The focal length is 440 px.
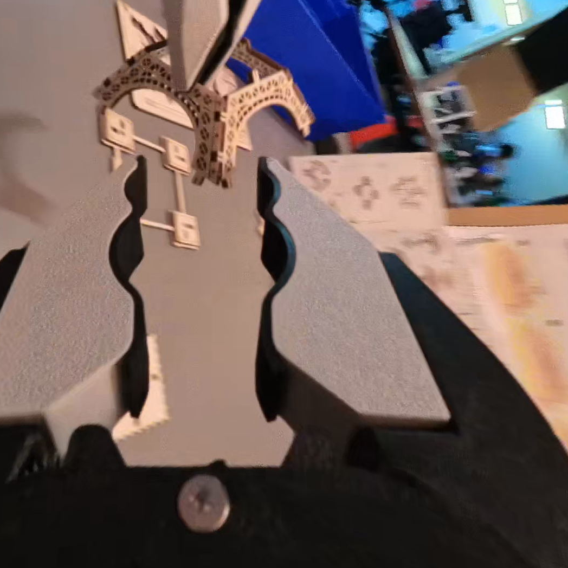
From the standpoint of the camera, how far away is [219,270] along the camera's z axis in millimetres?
338

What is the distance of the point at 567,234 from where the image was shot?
526 mm

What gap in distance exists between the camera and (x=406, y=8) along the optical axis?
14.682 feet

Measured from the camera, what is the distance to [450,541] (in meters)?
0.06

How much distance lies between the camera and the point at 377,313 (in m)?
0.09

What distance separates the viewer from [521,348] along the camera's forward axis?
1.576 feet

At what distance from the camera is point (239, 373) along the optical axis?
0.33 metres

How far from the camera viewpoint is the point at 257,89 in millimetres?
150

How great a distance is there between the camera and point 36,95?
206mm

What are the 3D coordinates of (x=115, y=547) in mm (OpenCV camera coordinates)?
(-19, 27, 50)
